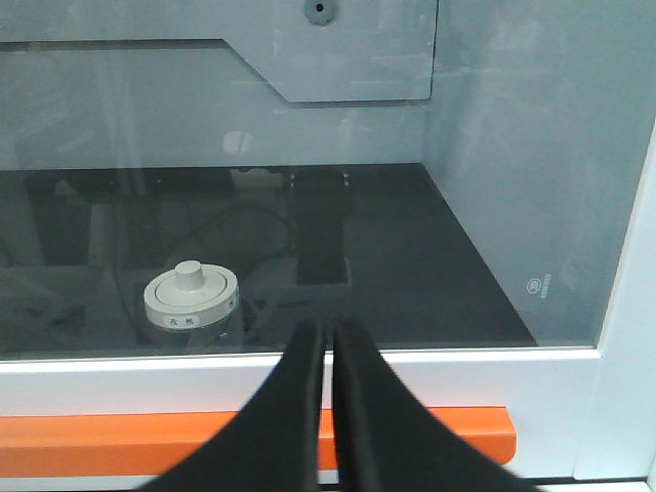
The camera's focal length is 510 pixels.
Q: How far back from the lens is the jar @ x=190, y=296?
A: I'd estimate 43.7 centimeters.
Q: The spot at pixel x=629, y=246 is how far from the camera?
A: About 27.5 centimeters.
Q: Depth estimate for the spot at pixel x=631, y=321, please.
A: It's about 29.2 centimeters away.
